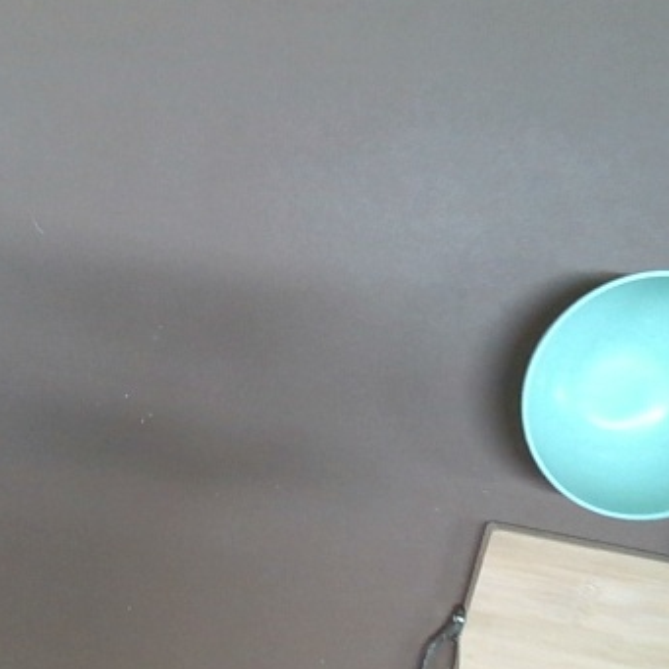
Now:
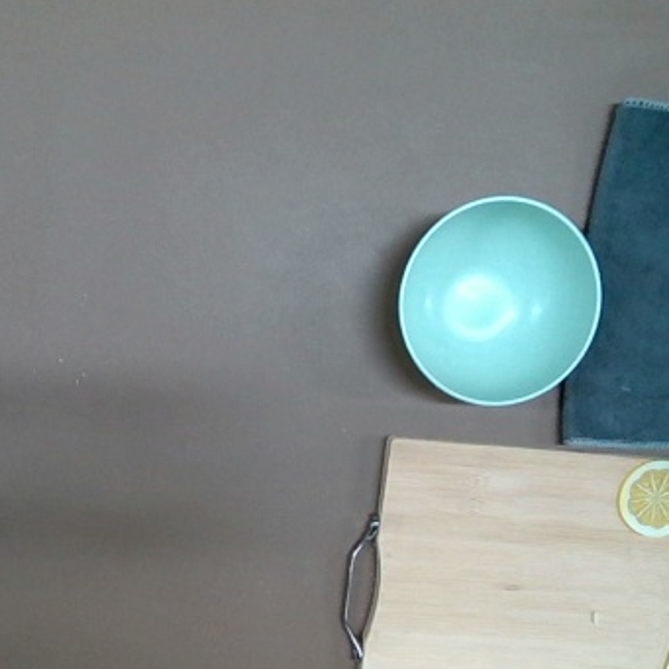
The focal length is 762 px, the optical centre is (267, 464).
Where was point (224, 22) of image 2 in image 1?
[356, 21]
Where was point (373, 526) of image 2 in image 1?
[457, 621]
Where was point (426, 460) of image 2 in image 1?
[530, 558]
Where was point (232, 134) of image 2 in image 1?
[349, 156]
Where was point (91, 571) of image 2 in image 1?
[138, 623]
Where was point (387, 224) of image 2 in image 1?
[522, 280]
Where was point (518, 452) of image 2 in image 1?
[643, 563]
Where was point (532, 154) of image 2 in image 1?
out of view
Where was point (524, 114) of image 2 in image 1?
out of view
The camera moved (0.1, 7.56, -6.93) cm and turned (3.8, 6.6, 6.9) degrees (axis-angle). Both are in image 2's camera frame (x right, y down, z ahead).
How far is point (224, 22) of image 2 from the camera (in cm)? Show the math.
Match in image 1: (356, 21)
Lens distortion: small
Without the rotation = (356, 21) rotated by (-3.8, -6.6, -6.9) degrees = (218, 85)
Shift in y = 85 − 22 = 63 px
Pixels from centre = 85 − 464 = -379 px
Depth = (focal length × move down − pixels from centre × move ahead) / shift = (762 × 7.56 − (-379) × (-6.93)) / 63 = (5760.72 − 2626.47) / 63 = 3134.25 / 63 = 49.8 cm
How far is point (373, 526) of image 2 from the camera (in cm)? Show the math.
Match in image 1: (457, 621)
Lens distortion: small
Without the rotation = (457, 621) rotated by (-3.8, -6.6, -6.9) degrees = (388, 651)
Shift in y = 651 − 526 = 125 px
Pixels from centre = 651 − 464 = 187 px
Depth = (focal length × move down − pixels from centre × move ahead) / shift = (762 × 7.56 − 187 × (-6.93)) / 125 = (5760.72 − (-1295.91)) / 125 = 7056.63 / 125 = 56.5 cm
